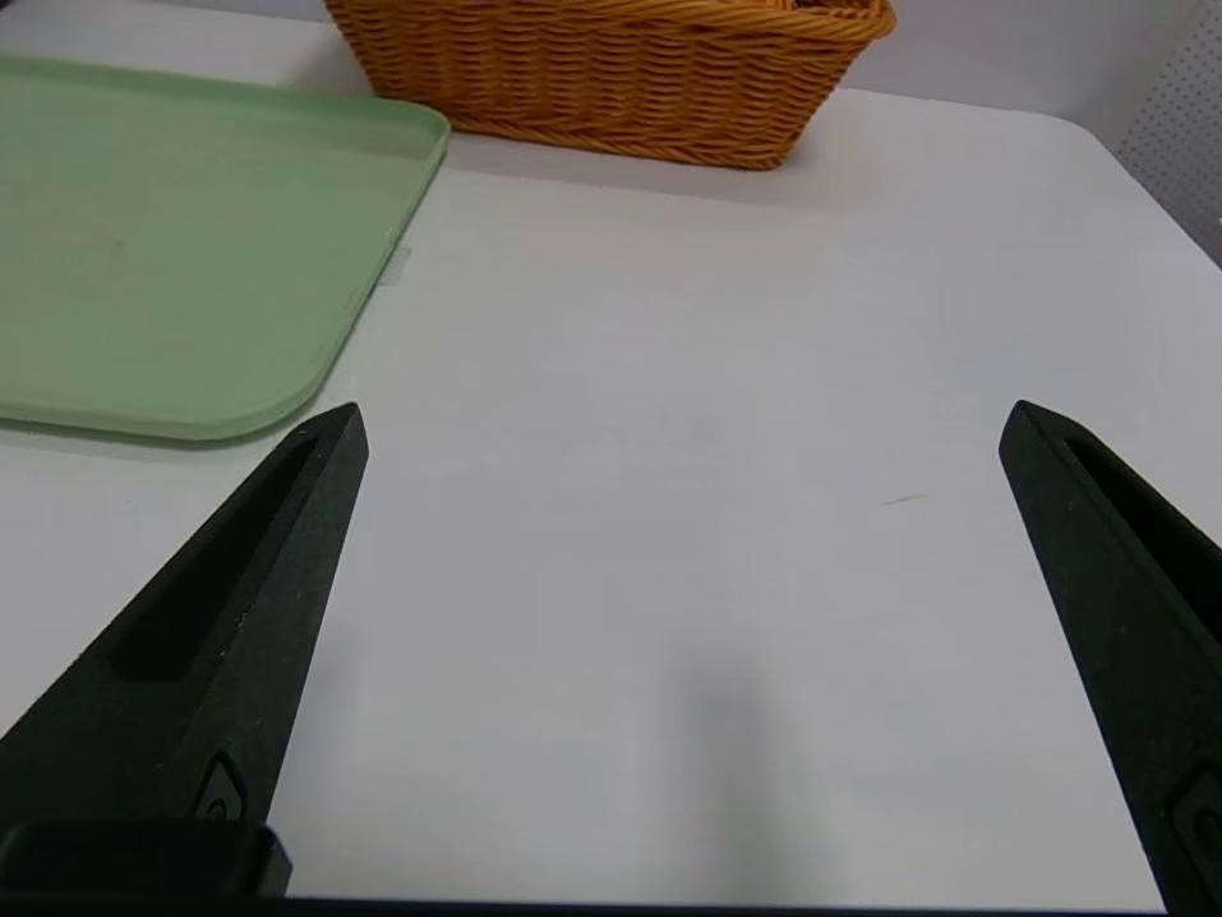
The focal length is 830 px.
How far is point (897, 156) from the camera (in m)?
0.520
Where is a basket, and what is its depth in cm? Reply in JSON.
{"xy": [690, 81], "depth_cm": 41.8}
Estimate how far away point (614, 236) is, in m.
0.389
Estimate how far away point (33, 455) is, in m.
0.240
